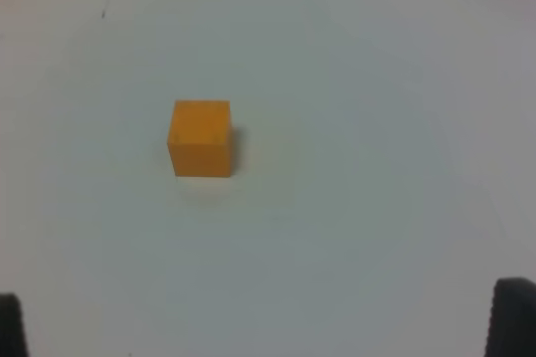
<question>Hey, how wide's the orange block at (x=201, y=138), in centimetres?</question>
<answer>4.6</answer>
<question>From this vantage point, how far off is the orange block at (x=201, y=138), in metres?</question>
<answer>0.410</answer>
